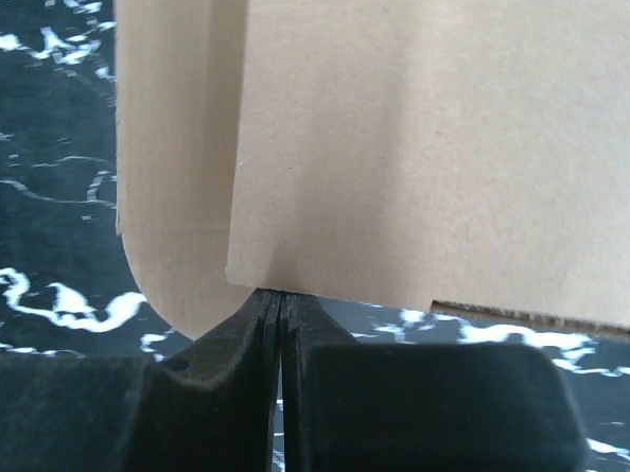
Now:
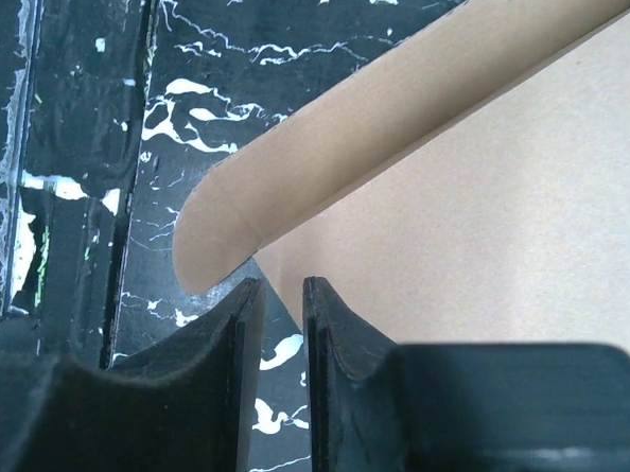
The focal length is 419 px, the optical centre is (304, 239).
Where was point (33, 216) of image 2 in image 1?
out of view
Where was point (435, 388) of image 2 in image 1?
on the gripper
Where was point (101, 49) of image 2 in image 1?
out of view
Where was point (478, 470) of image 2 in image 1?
on the gripper
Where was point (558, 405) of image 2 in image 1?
on the gripper
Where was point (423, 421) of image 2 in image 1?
on the gripper
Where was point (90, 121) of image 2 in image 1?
out of view
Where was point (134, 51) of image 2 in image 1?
out of view
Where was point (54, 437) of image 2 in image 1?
on the gripper
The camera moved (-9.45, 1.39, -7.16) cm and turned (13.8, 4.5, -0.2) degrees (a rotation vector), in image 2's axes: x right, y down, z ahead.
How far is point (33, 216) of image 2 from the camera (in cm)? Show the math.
Same point in image 1: out of view, so can't triangulate
Estimated depth ≈ 25.4 cm
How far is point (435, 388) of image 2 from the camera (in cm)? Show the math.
Same point in image 1: it moves with the camera, so can't triangulate
Estimated depth ≈ 3.9 cm
